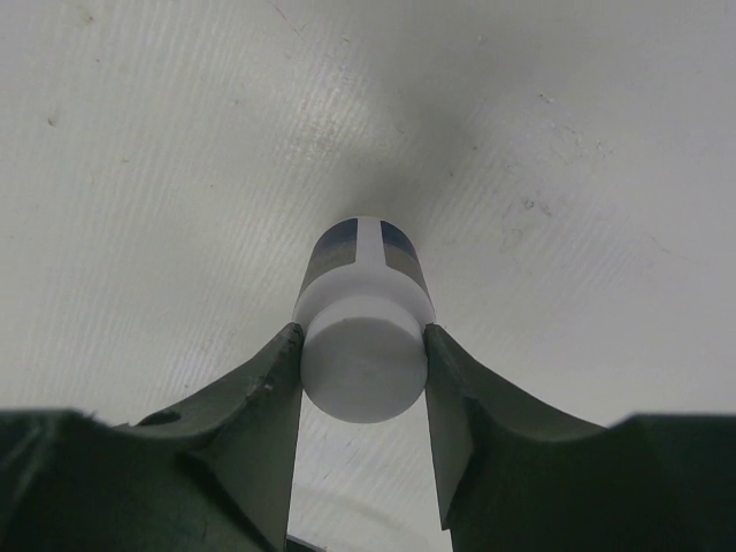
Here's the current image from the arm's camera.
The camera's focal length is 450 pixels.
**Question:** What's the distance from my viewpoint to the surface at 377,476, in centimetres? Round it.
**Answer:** about 28cm

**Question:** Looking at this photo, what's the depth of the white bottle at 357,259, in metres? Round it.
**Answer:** about 0.15m

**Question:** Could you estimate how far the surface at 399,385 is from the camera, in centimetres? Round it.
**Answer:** about 13cm

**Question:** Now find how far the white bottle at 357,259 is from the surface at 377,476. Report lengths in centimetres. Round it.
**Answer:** about 18cm

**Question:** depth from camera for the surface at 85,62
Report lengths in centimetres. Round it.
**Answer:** about 20cm

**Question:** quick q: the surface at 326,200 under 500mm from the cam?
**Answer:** yep

